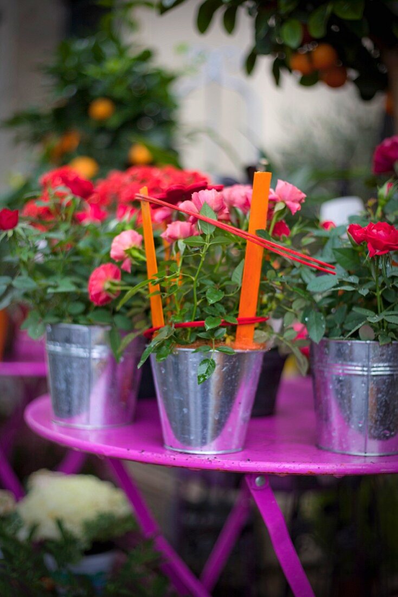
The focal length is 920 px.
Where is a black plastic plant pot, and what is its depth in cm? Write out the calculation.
Position in the image: (268, 383)
Edge pixels: (261, 416), (276, 348)
Span in pixels = sqrt((276 - 261)^2 + (416 - 348)^2) = 70 px
True span: about 8.1 cm
Distance = focal length * true span / span in pixels = 920 * 8.1 / 70 = 106.5 cm
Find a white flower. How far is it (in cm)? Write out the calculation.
Position in the image: (67, 503)
Edge pixels: (16, 509), (124, 496)
Span in pixels = sqrt((124 - 16)^2 + (509 - 496)^2) = 109 px
True span: about 15.9 cm
Distance = focal length * true span / span in pixels = 920 * 15.9 / 109 = 134.2 cm
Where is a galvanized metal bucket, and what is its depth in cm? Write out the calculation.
Position in the image: (206, 400)
Edge pixels: (165, 446), (251, 350)
Span in pixels = sqrt((251 - 165)^2 + (446 - 350)^2) = 129 px
True span: about 12.3 cm
Distance = focal length * true span / span in pixels = 920 * 12.3 / 129 = 87.7 cm
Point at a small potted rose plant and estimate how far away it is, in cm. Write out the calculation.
Position in the image: (206, 323)
Edge pixels: (199, 452), (211, 190)
Span in pixels = sqrt((211 - 199)^2 + (452 - 190)^2) = 262 px
True span: about 25.2 cm
Distance = focal length * true span / span in pixels = 920 * 25.2 / 262 = 88.5 cm
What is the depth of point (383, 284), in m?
0.884
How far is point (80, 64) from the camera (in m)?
1.835
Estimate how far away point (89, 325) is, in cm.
98.0
